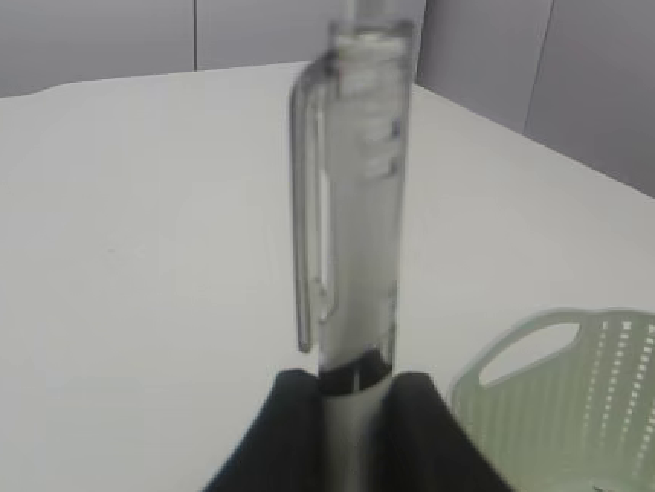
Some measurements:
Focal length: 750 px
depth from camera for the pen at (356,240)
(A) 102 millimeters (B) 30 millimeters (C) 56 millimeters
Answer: (A) 102 millimeters
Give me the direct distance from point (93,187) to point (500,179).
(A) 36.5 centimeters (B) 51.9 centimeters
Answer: (A) 36.5 centimeters
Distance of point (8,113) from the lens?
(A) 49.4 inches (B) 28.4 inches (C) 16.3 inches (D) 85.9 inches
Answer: (B) 28.4 inches
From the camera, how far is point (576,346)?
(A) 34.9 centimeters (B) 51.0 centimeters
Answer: (A) 34.9 centimeters
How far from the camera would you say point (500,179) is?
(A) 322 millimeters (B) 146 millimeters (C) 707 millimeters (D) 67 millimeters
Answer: (C) 707 millimeters
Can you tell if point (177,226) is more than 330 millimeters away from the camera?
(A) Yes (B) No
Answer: (A) Yes
